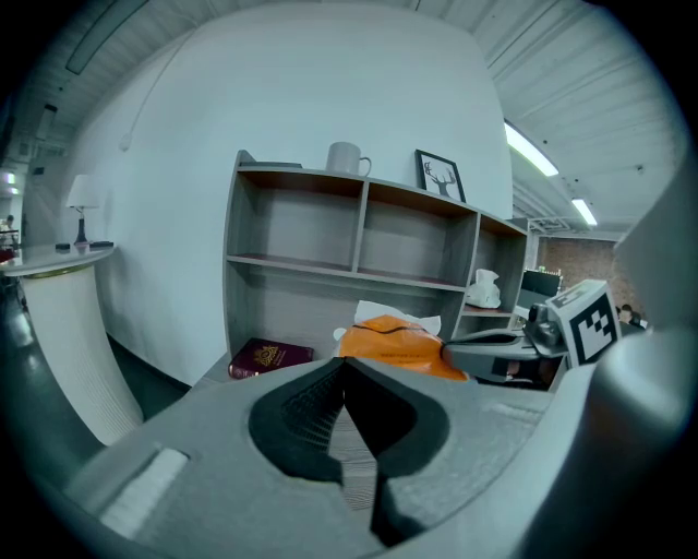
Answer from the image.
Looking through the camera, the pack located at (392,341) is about 16 cm away.
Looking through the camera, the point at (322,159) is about 43 cm away.
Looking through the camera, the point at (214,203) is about 42 cm away.
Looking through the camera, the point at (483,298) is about 43 cm away.
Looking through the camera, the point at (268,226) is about 45 cm away.
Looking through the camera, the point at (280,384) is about 7 cm away.
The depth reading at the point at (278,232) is 46 cm.
